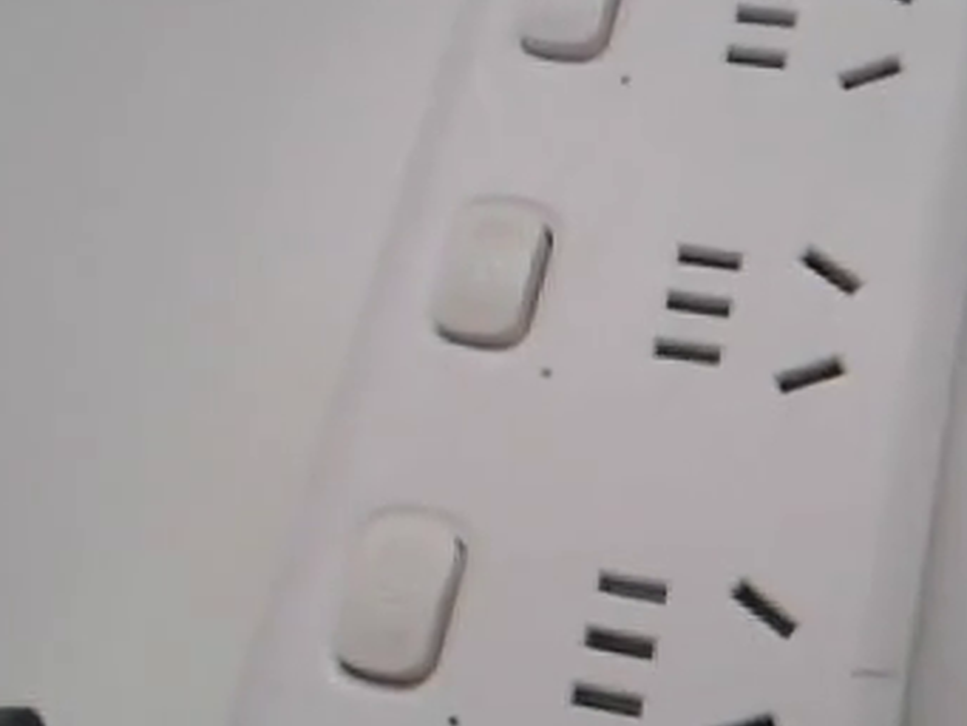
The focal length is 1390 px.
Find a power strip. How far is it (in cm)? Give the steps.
Pixel: (574, 679)
Edges: (361, 348), (937, 448)
Apparent size = √((937 - 361)² + (448 - 348)²) = 585 px
Actual size ≈ 6.8 cm
Depth = focal length · actual size / apparent size = 1390 · 6.8 / 585 = 16.2 cm
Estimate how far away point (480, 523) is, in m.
0.156
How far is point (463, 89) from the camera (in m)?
0.179
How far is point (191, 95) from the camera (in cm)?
22.1
